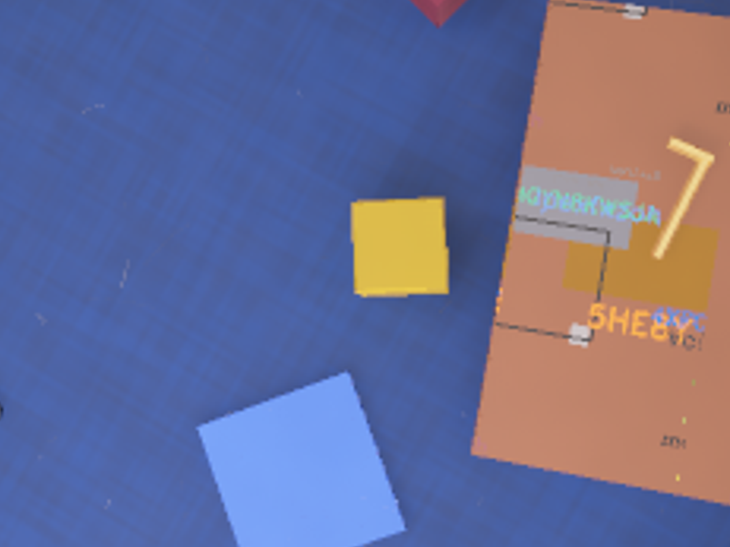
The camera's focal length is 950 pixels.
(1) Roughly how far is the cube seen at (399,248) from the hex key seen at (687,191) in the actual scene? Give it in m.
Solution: about 0.113 m
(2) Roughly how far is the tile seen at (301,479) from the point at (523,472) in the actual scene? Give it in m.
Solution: about 0.091 m
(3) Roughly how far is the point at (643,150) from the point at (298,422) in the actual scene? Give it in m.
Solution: about 0.177 m
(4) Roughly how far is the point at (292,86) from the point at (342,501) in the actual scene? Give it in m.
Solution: about 0.177 m
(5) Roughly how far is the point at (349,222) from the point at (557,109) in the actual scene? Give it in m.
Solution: about 0.097 m
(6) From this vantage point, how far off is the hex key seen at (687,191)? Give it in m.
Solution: about 0.368 m
